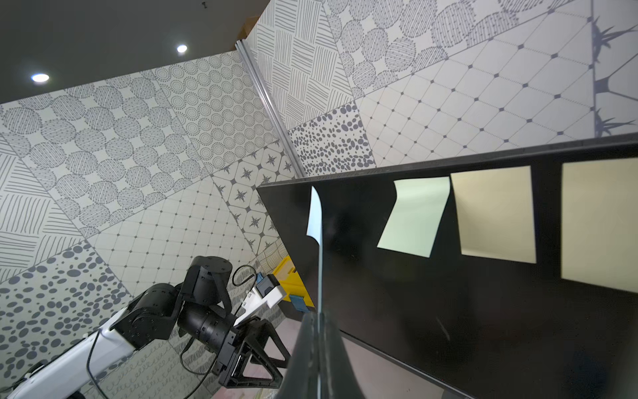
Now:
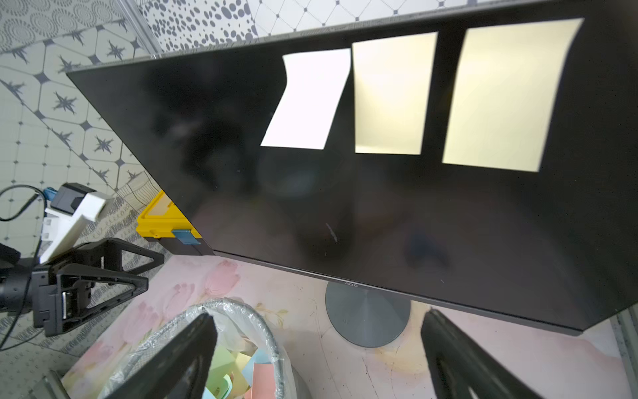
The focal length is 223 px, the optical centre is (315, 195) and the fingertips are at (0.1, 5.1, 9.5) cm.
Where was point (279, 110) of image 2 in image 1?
[391, 219]
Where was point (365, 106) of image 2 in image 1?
[468, 219]
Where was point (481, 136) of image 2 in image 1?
[604, 257]
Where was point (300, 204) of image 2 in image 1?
[406, 292]
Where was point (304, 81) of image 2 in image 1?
[411, 199]
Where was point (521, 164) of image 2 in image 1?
out of view
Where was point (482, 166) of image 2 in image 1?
[615, 288]
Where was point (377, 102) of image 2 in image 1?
[480, 216]
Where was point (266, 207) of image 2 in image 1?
[369, 285]
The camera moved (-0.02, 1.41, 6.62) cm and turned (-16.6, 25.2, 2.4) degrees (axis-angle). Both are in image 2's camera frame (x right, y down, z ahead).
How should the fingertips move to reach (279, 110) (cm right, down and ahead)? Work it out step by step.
Match in image 1: (391, 219)
Lens distortion: small, but non-square pixels can throw off triangulation
Estimated depth ≈ 17.3 cm
Right of the camera ≈ -2.8 cm
Down from the camera ≈ -6.1 cm
Offset = (right, down, depth) - fingertips = (-2.8, -6.1, 17.3) - (0.1, 5.1, 9.5) = (-2.9, -11.2, 7.8) cm
Between the fingers? no
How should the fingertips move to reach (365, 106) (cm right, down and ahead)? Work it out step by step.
Match in image 1: (468, 219)
Lens distortion: small, but non-square pixels can throw off triangulation
Estimated depth ≈ 17.6 cm
Right of the camera ≈ 3.9 cm
Down from the camera ≈ -6.5 cm
Offset = (right, down, depth) - fingertips = (3.9, -6.5, 17.6) - (0.1, 5.1, 9.5) = (3.8, -11.6, 8.1) cm
Between the fingers? no
